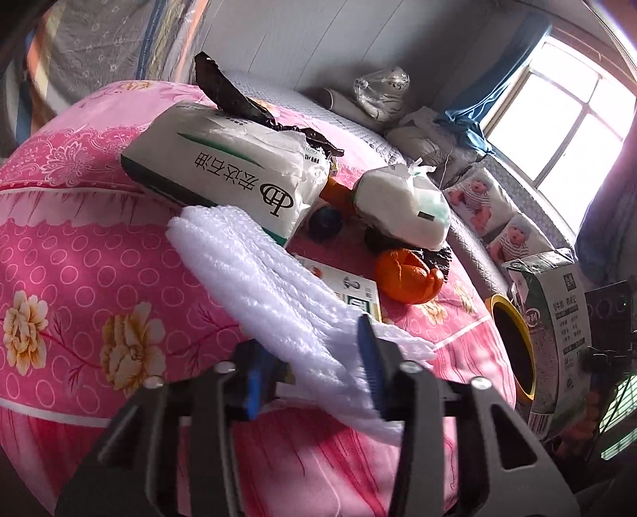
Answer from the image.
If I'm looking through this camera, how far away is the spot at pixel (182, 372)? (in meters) Roughly 0.102 m.
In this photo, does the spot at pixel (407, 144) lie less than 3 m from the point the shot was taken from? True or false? True.
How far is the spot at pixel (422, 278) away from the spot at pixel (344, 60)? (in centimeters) Roughly 203.4 cm.
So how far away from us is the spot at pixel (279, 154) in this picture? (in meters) Roughly 0.148 m.
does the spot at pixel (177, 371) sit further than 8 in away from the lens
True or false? False.
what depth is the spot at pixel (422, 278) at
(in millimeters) Roughly 207 mm.
